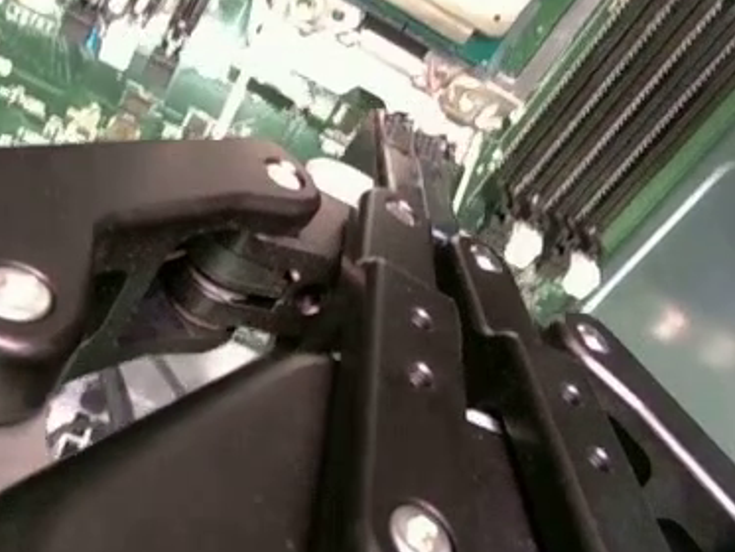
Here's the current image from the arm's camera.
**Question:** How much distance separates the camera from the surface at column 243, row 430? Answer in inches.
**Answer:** 3.0 in

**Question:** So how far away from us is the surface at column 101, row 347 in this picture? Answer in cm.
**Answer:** 10.0 cm

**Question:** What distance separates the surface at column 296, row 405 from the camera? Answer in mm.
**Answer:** 83 mm

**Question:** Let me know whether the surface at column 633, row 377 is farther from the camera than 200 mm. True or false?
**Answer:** false

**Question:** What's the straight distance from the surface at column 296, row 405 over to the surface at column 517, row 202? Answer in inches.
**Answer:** 5.5 in

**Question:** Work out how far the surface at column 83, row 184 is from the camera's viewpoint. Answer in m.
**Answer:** 0.090 m

